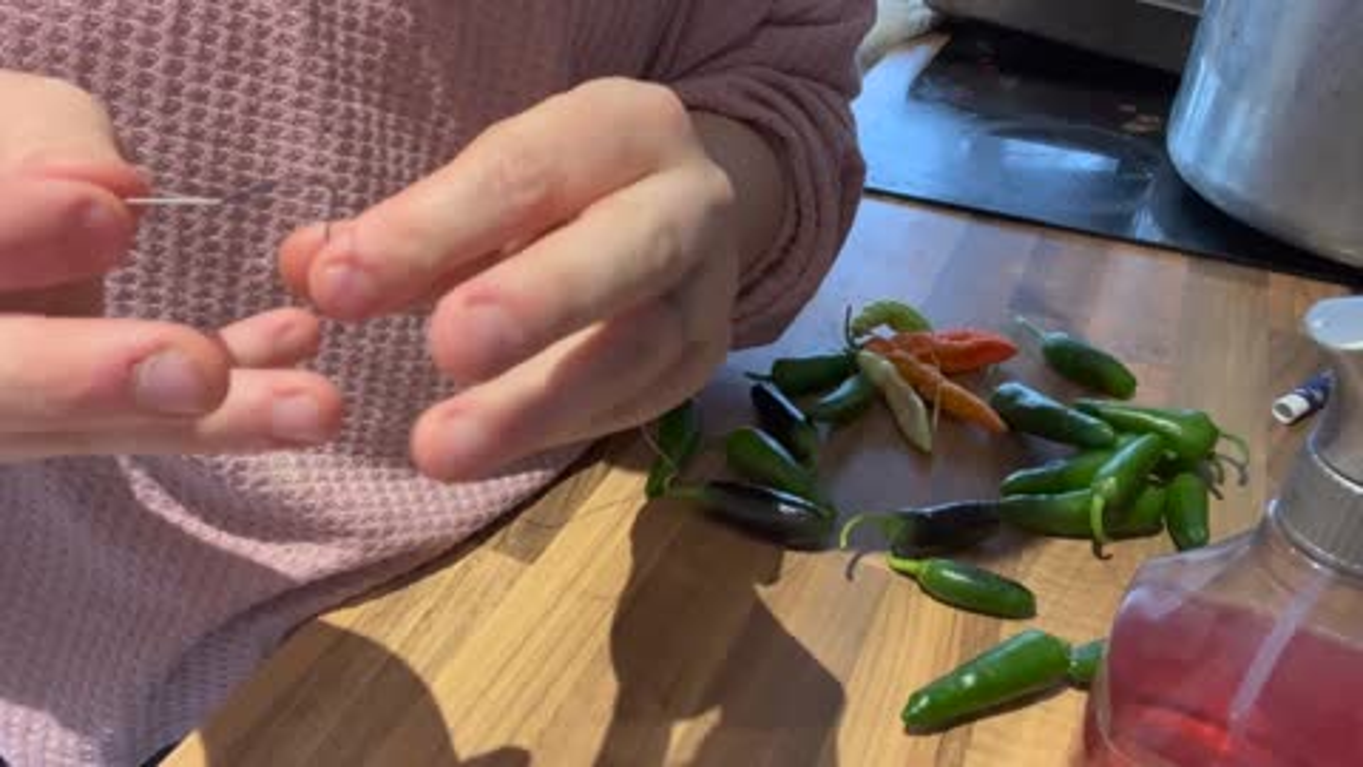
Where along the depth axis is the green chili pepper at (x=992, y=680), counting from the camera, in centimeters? 79.9 centimeters
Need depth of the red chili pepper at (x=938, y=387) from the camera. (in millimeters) 978 millimeters
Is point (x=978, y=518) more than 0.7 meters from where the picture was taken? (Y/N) Y
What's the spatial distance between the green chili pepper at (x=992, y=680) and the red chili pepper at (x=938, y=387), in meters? 0.209 meters
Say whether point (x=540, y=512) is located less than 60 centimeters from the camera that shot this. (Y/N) N
